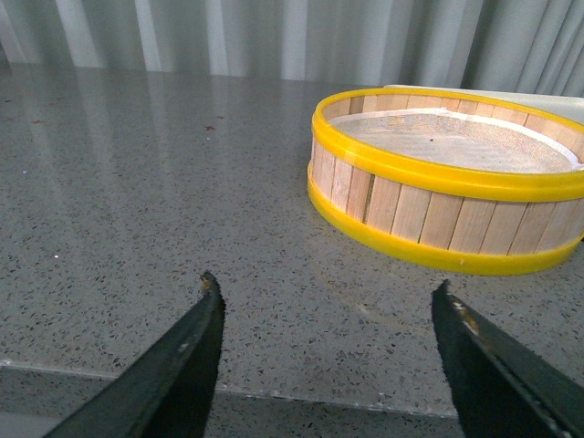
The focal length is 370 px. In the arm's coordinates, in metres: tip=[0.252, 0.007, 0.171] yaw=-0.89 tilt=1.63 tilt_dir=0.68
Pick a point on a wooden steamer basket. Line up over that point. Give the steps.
Wooden steamer basket: pixel (438, 219)
Where the gripper would land: below the image
Offset right in the image ≈ 0.080 m
Offset up in the image ≈ 0.114 m
Image right, in the arm's axes = (cos(yaw), sin(yaw)) = (cos(-0.89), sin(-0.89)) = (0.629, -0.777)
Image up, in the arm's axes = (-sin(yaw), cos(yaw)) = (0.777, 0.629)
Move = offset right * image right + offset up * image up = 0.080 * (0.629, -0.777) + 0.114 * (0.777, 0.629) = (0.139, 0.010) m
Target = tip + move = (0.252, 0.007) + (0.139, 0.010) = (0.391, 0.017) m
Distance to move = sqrt(0.139^2 + 0.010^2) = 0.139 m
Lined up before moving (within 0.02 m)? 0.139 >= 0.02, so no
